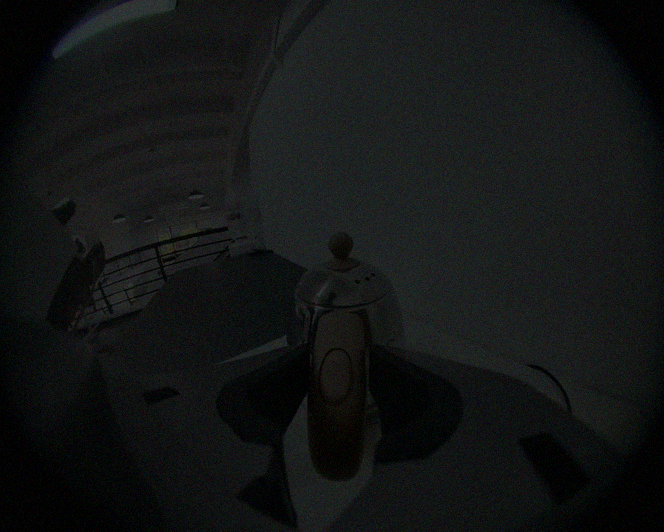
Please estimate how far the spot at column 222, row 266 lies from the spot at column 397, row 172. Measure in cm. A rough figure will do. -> 112
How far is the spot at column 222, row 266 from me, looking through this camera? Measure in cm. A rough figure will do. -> 94
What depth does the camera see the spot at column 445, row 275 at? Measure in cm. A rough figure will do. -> 26
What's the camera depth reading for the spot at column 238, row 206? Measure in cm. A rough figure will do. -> 119
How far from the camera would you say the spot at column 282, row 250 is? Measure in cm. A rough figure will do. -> 100
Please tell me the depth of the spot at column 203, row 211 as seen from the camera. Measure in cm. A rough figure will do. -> 440
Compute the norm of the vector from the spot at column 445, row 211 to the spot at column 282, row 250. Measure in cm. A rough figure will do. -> 93
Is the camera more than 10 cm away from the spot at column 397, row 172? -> yes
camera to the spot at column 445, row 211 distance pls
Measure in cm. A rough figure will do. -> 24
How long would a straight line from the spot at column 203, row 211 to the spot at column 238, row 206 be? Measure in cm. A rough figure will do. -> 508
